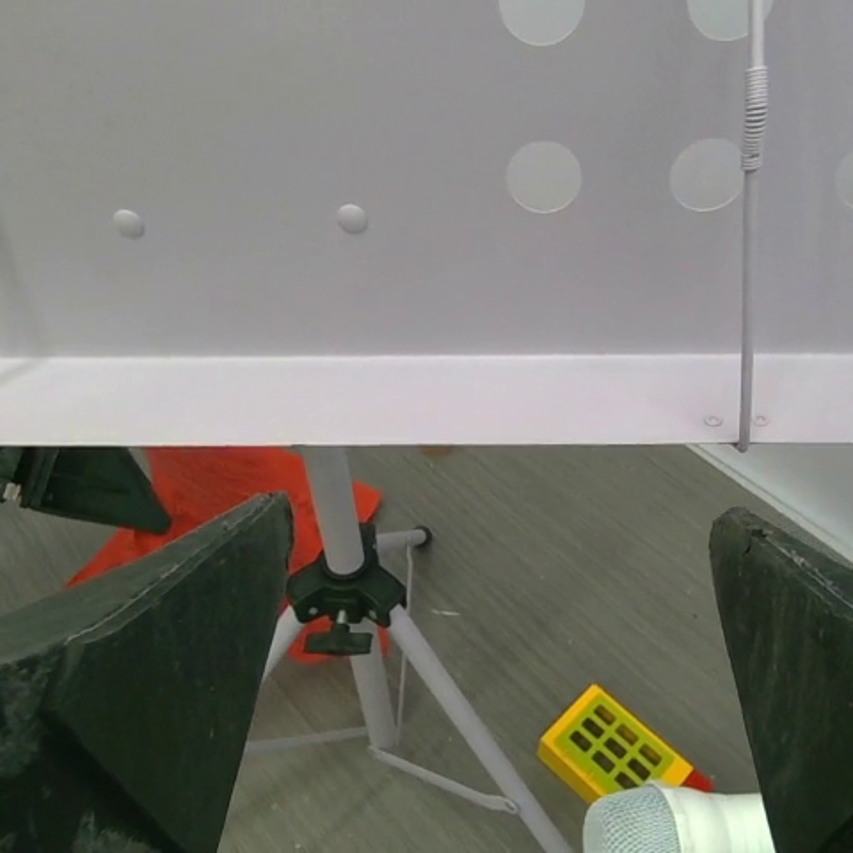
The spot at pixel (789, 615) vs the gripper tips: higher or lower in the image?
Lower.
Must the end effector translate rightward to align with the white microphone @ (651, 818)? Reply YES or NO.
YES.
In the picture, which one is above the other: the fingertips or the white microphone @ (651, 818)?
The fingertips.
